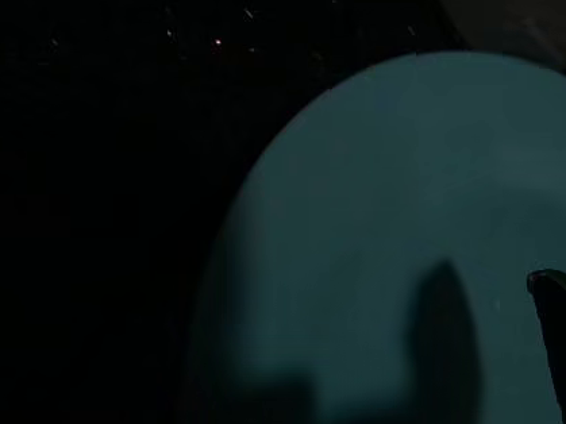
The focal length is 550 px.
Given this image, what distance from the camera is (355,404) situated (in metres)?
0.107

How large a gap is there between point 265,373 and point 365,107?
0.061 m

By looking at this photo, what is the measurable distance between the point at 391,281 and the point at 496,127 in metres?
0.060

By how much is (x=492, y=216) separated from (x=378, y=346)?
0.055 meters

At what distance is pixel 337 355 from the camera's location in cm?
10.8

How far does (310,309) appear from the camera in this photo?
0.108 m

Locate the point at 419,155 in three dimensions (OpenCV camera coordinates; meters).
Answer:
(0.034, -0.014, 0.135)

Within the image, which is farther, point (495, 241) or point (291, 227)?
point (495, 241)

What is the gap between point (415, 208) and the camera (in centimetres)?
13.1

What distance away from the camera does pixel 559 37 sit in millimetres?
255

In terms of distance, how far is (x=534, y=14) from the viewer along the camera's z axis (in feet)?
0.826

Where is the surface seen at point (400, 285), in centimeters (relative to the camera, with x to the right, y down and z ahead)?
(2.7, 1.7, 12.3)

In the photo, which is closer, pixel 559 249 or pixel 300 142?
pixel 300 142

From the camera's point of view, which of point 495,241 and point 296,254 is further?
point 495,241

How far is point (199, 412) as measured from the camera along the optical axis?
0.086 meters

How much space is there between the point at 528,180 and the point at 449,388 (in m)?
0.071

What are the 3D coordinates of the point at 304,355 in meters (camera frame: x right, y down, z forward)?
(0.004, 0.027, 0.105)

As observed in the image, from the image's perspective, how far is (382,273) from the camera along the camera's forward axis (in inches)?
4.76

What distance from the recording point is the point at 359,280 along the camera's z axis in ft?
0.384

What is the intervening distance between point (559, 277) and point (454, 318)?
3.6 cm

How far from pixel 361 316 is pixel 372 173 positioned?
3.2 centimetres
